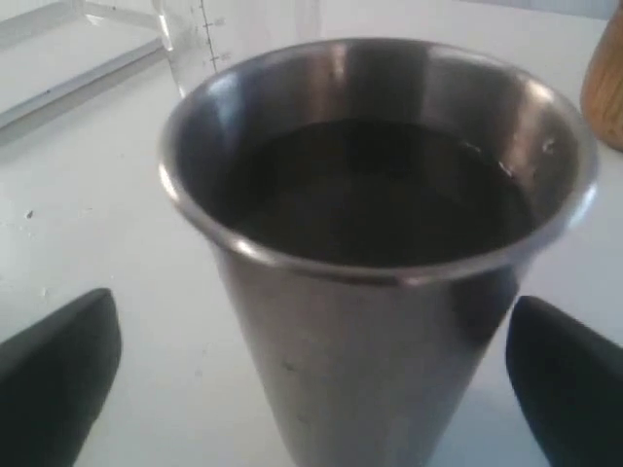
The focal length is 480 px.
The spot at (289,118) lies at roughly 5.7 inches from the camera.
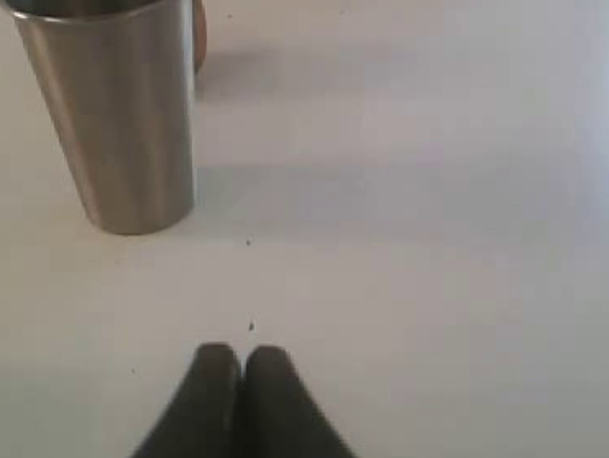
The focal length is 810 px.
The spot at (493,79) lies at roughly 20.4 inches from the camera.
